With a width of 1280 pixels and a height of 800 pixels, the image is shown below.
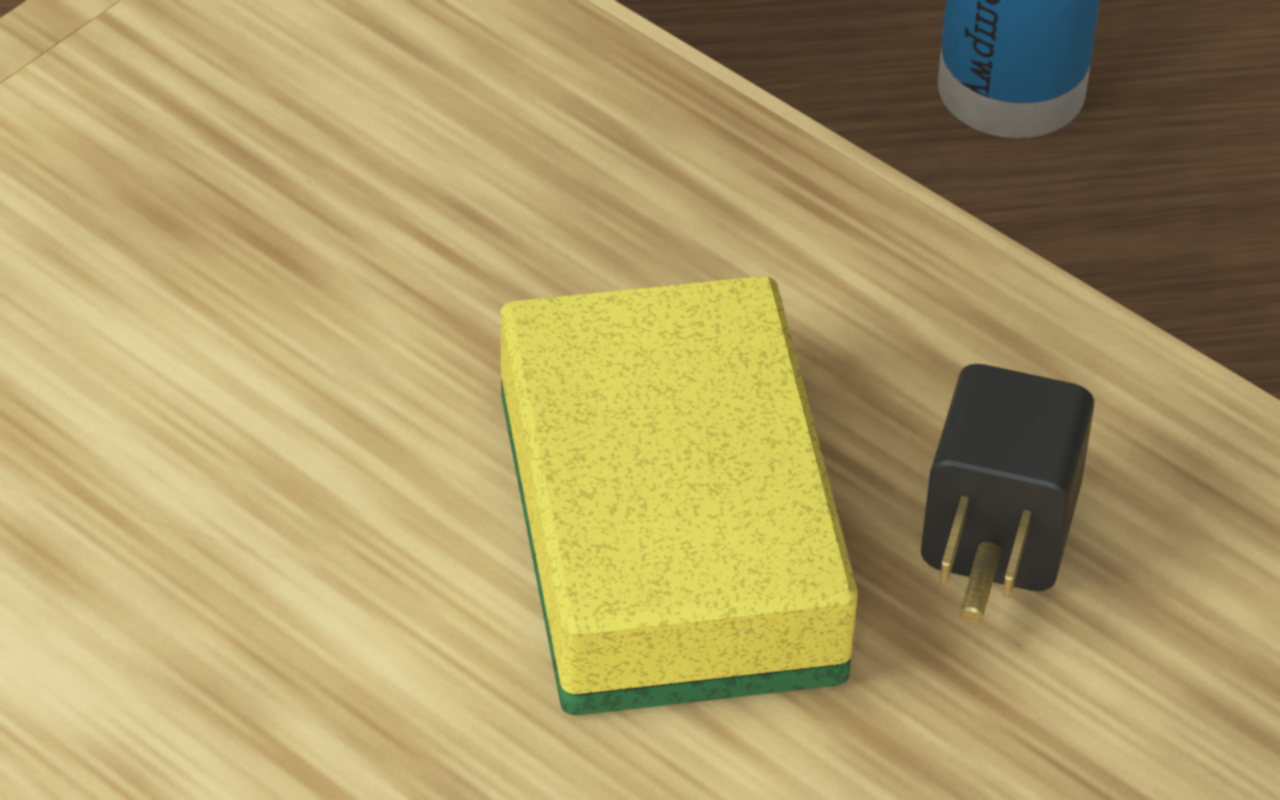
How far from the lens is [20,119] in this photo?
35.74 inches

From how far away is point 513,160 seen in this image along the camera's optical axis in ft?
2.963

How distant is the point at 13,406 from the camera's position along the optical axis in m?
0.849

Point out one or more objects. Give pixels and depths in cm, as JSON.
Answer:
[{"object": "plug", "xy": [1005, 481], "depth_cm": 80.0}]

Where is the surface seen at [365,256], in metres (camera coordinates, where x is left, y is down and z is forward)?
(0.060, -0.031, 0.882)

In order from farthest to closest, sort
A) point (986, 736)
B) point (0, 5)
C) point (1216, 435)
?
point (0, 5) > point (1216, 435) > point (986, 736)

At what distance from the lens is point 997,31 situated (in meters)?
1.245

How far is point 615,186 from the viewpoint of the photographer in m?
0.898

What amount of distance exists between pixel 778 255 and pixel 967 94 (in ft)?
1.305

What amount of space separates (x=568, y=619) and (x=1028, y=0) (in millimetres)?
501

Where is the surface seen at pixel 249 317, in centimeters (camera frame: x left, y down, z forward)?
(8.4, -1.8, 86.8)

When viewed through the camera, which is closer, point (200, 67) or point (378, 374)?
point (378, 374)

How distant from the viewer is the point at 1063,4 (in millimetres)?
1237

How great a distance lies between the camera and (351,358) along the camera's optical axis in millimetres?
861

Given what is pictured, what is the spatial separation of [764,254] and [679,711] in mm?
129

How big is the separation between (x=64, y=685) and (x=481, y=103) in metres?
0.187

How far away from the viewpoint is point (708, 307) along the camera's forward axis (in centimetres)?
83.5

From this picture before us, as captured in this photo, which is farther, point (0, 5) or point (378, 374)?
point (0, 5)
